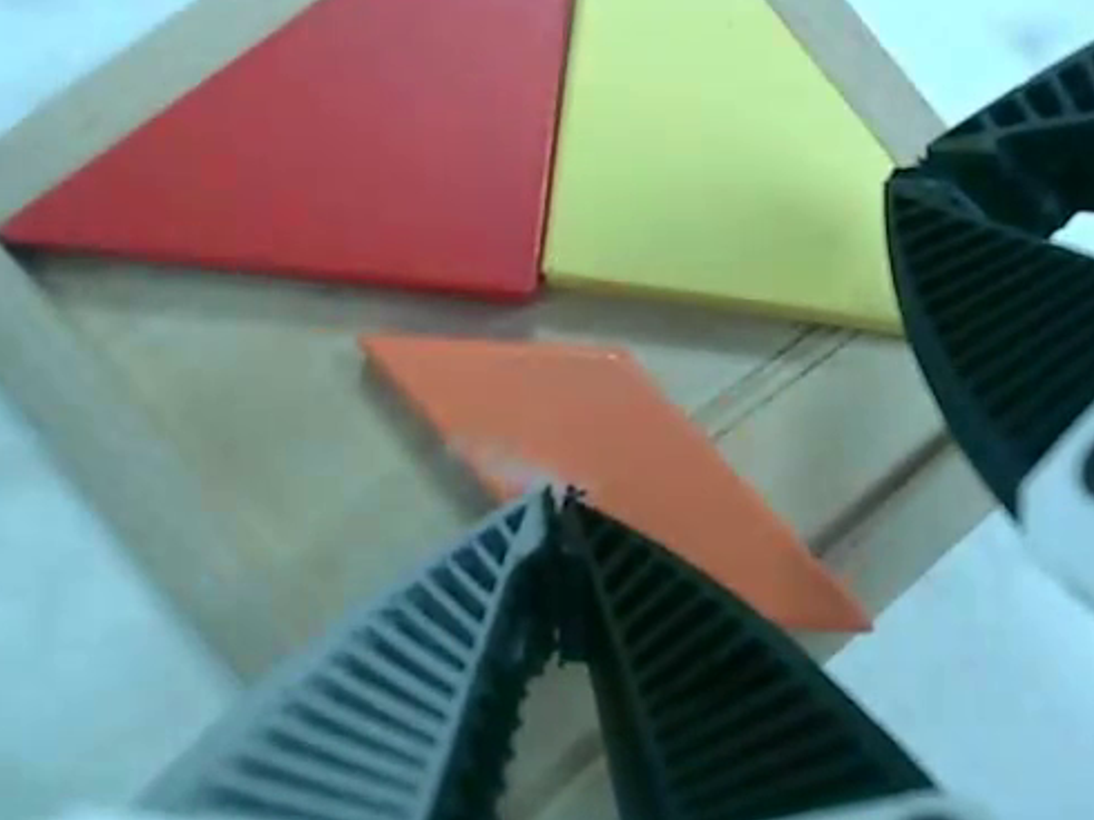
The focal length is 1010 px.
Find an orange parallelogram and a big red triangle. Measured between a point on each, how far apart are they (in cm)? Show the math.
Orange parallelogram: at (606, 454), depth ≈ 13.8 cm
Big red triangle: at (338, 130), depth ≈ 13.9 cm
Offset in the image plane ≈ 5.8 cm
Depth offset = 13.9 - 13.8 = 0.1 cm
Straight-line distance = √(offset in the image plane² + depth offset²) = √(5.8² + 0.1²) = 5.8 cm
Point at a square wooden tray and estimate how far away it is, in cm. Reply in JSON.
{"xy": [251, 10], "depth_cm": 13.8}
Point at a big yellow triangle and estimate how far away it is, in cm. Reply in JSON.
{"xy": [699, 130], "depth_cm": 14.4}
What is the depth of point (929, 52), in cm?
15.2
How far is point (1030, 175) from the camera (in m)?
0.114
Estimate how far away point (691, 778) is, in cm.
8.3
